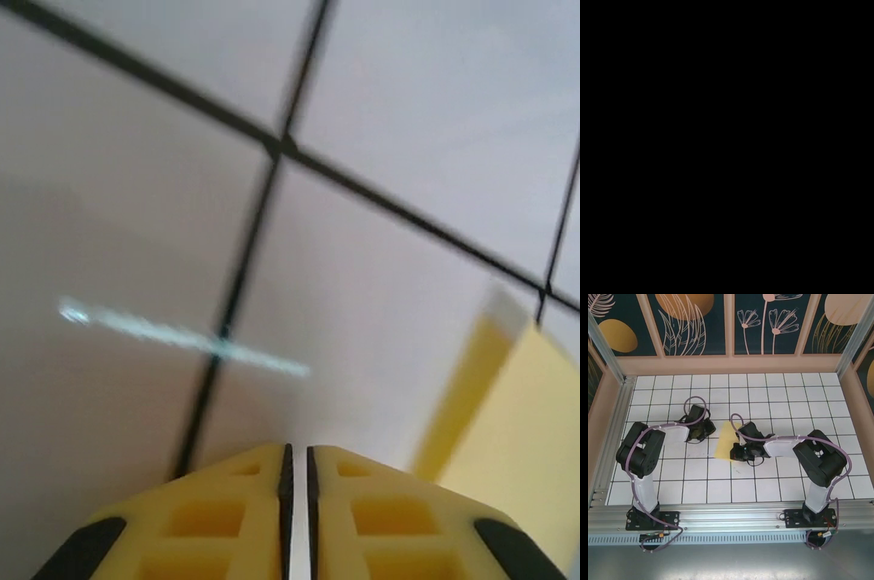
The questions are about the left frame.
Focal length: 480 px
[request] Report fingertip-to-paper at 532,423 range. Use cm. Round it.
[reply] about 9 cm
